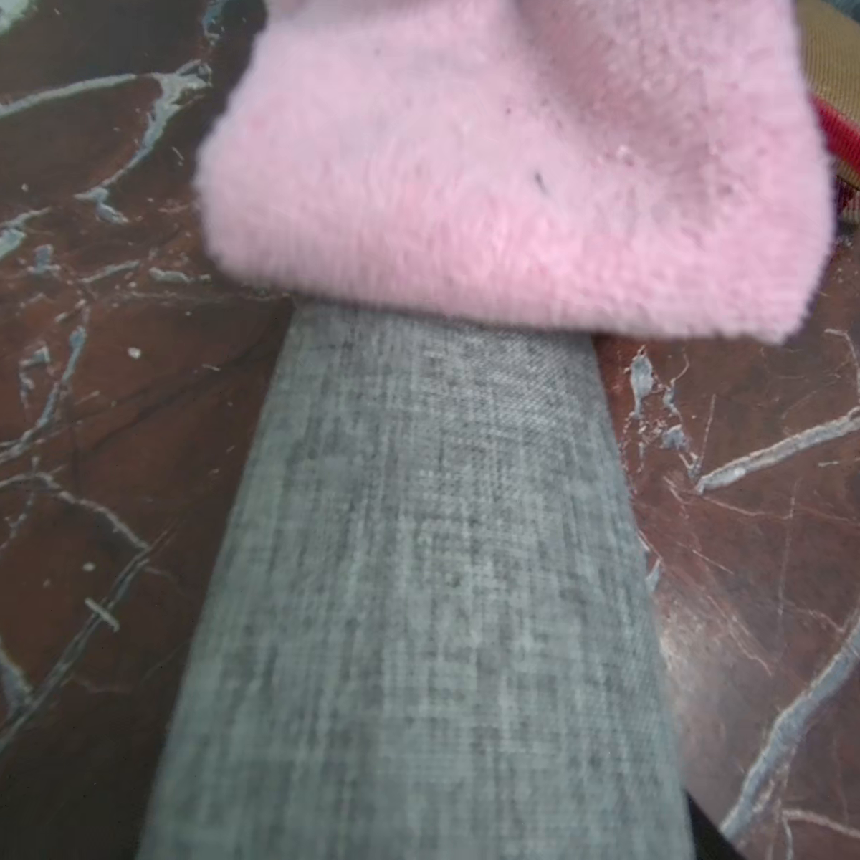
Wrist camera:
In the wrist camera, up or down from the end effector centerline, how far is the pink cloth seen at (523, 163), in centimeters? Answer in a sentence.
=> Nudge it 8.9 centimeters up.
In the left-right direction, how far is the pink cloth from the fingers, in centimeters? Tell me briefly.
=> 1.6 centimeters to the right, roughly.
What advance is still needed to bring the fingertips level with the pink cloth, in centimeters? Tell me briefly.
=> Something like 3.2 centimeters.
